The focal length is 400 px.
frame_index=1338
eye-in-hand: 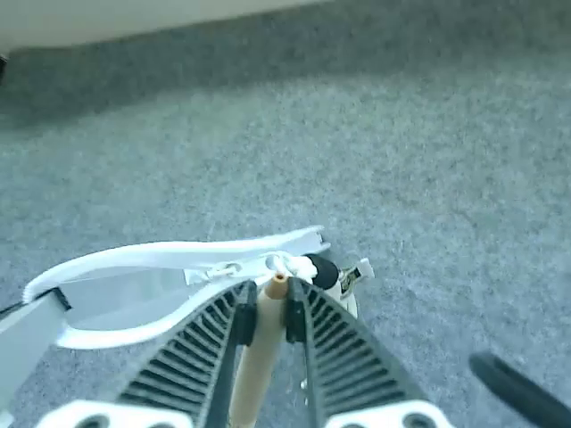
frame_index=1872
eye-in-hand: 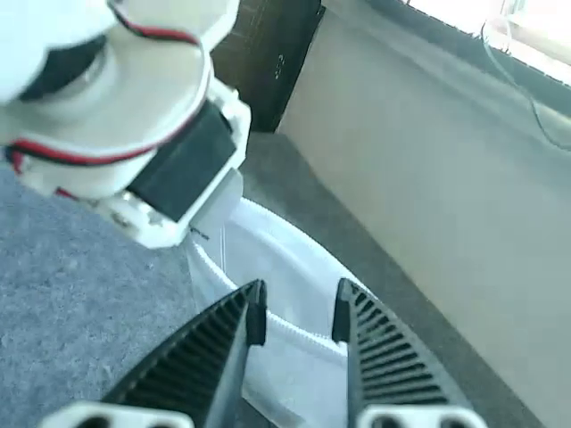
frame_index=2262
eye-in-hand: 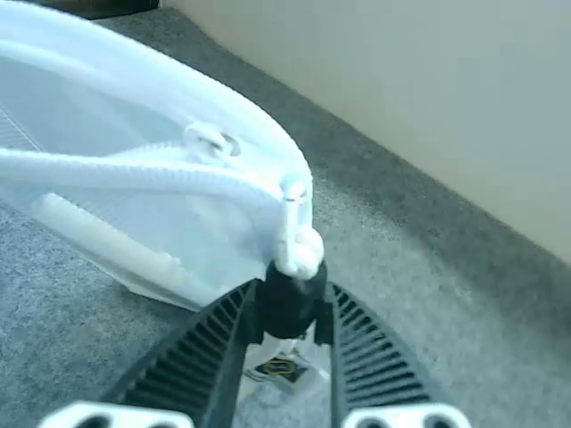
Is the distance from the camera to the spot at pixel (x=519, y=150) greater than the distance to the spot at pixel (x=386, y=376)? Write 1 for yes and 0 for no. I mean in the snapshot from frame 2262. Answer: 1
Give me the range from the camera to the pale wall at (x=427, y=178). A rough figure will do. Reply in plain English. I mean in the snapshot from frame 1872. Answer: The pale wall at (x=427, y=178) has a depth from the camera of 544 mm.
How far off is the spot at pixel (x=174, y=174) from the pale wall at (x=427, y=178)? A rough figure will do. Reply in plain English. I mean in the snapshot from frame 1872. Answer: Measured point to point, the pale wall at (x=427, y=178) and the spot at pixel (x=174, y=174) are 481 mm apart.
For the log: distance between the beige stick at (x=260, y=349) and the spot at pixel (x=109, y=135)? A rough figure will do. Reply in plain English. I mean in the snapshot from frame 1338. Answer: Taking depth into account, the beige stick at (x=260, y=349) and the spot at pixel (x=109, y=135) are 487 mm apart.
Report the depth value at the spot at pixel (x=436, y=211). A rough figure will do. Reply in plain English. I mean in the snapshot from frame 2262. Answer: The distance between the lens and the spot at pixel (x=436, y=211) is 420 mm.
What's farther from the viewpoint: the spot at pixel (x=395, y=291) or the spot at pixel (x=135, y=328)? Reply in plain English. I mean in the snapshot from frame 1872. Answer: Between the spot at pixel (x=135, y=328) and the spot at pixel (x=395, y=291), the one that lies farther from the camera is the spot at pixel (x=395, y=291).
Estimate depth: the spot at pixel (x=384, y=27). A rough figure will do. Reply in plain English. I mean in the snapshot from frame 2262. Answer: The spot at pixel (x=384, y=27) lies at roughly 434 mm from the camera.
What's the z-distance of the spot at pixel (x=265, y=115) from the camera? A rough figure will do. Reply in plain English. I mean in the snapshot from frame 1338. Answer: Looking through the camera, the spot at pixel (x=265, y=115) is about 449 mm away.
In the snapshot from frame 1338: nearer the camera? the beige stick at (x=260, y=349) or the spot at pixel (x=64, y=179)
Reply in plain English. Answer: Between the beige stick at (x=260, y=349) and the spot at pixel (x=64, y=179), the one more in the foreground is the beige stick at (x=260, y=349).
